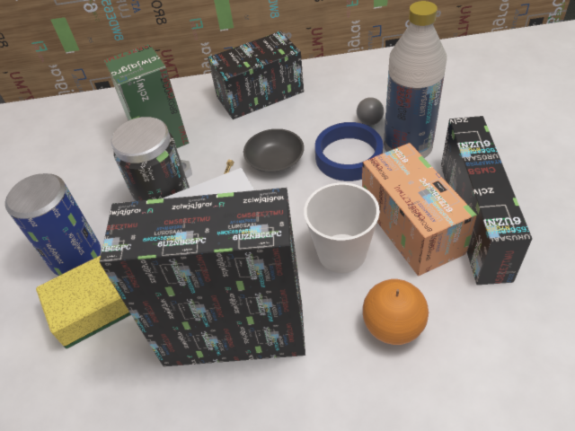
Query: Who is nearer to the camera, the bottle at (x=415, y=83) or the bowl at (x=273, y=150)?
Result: bottle
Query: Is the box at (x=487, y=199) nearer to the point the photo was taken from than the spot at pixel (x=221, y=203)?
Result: no
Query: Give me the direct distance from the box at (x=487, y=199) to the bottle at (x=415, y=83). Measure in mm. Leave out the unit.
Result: 165
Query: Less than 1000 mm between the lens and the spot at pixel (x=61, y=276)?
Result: yes
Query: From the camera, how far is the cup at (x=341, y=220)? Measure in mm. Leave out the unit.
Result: 659
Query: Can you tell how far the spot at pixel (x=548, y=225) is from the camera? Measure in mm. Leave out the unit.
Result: 661
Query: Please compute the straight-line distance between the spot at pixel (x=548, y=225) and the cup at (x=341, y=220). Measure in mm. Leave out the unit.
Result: 249
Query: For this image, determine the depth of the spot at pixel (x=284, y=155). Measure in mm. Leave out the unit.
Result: 772
